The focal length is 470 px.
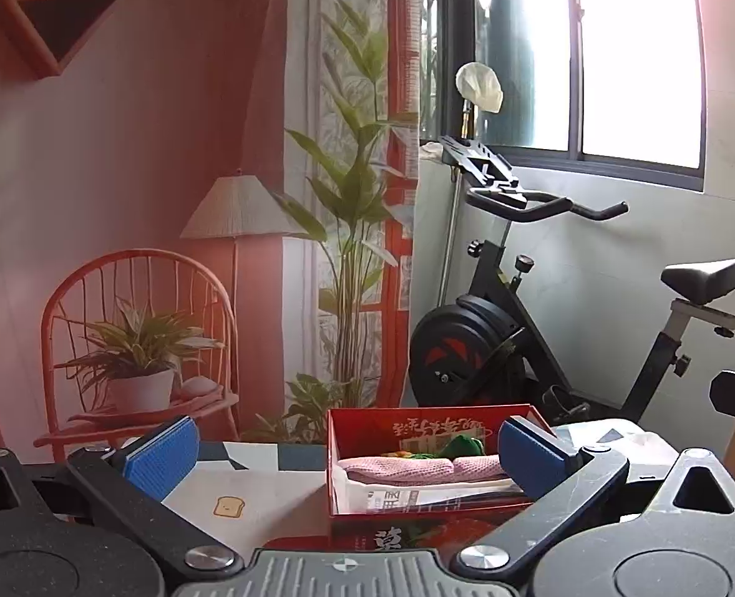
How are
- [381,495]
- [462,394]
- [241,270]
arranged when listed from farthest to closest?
[462,394], [241,270], [381,495]

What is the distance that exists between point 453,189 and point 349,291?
0.694 m

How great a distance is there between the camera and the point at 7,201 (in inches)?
21.64

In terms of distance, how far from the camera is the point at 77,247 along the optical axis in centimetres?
64.4

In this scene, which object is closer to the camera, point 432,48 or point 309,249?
point 309,249

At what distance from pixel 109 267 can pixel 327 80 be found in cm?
53.8

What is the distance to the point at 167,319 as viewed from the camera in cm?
77.7

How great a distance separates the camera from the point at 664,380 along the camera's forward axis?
1056mm

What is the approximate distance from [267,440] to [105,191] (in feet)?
2.022

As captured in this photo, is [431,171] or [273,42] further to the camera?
[431,171]

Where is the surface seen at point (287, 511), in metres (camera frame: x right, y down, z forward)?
(-0.100, 0.271, 0.546)

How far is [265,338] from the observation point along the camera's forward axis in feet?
3.004

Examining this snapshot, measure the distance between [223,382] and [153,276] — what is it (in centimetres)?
26.0

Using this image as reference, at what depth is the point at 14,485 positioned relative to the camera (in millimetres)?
65

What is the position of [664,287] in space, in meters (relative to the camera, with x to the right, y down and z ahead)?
(0.771, -0.033, 1.041)

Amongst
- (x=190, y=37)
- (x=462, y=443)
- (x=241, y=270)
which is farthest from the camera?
(x=241, y=270)

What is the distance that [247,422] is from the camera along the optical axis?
935mm

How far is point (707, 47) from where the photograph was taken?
2.727 feet

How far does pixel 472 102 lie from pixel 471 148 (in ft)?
1.214

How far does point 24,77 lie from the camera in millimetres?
512

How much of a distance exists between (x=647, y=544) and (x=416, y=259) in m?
1.443

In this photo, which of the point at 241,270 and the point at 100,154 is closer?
the point at 100,154

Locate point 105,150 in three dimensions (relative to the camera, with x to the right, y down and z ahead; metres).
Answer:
(-0.413, -0.240, 0.634)
